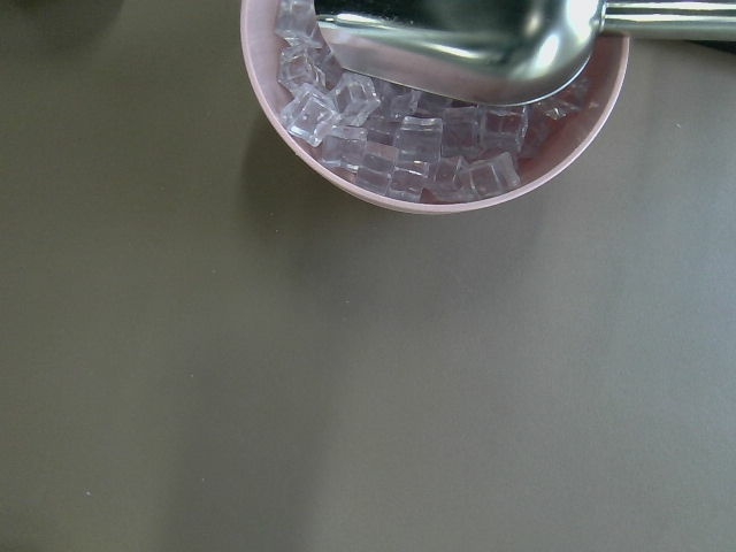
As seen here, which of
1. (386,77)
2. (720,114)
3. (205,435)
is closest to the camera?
(386,77)

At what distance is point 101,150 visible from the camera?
0.359 meters

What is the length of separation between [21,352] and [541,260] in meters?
0.344

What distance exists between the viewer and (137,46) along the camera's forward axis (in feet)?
1.208

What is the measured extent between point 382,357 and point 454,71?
0.177 m

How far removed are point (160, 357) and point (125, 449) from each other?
6.1cm

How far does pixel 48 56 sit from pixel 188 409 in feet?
0.856

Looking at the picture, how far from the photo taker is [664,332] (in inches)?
13.85

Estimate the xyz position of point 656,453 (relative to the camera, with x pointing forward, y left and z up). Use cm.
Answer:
(34.2, -18.5, -11.6)

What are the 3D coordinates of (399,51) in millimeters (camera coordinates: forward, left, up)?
(285, -16, 120)

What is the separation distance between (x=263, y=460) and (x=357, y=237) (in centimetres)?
15.5

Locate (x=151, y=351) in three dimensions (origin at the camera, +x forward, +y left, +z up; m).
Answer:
(0.343, 0.141, -0.050)

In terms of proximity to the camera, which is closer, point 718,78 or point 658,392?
point 658,392

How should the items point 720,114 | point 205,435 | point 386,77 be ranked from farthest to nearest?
point 720,114, point 205,435, point 386,77

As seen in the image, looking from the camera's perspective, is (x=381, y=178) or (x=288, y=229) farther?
(x=288, y=229)

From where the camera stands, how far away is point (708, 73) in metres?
0.375

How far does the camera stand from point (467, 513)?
33.5 centimetres

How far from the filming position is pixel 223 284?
35.0 centimetres

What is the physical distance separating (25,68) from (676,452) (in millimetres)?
506

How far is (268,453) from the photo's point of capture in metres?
0.337

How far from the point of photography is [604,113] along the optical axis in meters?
0.270

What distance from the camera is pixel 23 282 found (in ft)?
1.138
